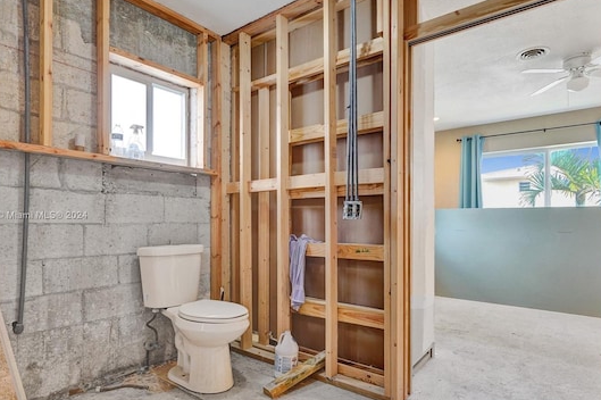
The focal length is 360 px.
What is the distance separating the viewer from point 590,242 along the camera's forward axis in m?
3.95

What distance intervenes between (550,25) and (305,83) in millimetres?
1916

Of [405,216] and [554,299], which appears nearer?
[405,216]

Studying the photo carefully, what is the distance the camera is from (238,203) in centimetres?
293

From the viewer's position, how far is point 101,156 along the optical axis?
2.15 m

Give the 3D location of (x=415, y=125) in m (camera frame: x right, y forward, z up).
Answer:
(0.73, 2.33, 0.47)

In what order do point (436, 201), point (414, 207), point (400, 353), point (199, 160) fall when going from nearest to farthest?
point (400, 353), point (414, 207), point (199, 160), point (436, 201)

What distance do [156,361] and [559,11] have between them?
12.1ft

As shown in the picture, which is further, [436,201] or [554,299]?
[436,201]

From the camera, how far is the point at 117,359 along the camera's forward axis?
224 centimetres

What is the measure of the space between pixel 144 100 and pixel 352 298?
78.0 inches

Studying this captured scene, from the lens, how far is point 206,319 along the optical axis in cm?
201

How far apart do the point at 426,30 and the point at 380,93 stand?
411mm

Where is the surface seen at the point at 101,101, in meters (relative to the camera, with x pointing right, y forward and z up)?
(-1.18, 2.21, 0.58)

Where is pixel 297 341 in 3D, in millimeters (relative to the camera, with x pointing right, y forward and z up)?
(-24, 2560, -1011)

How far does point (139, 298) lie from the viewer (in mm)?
2370

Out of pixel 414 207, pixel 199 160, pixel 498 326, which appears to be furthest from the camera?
pixel 498 326

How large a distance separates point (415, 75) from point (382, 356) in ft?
5.82

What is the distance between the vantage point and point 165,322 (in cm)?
251

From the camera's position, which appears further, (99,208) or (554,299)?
(554,299)

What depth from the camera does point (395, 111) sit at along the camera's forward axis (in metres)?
2.01

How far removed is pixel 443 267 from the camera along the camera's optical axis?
16.0 feet

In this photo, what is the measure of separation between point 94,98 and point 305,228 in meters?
1.54
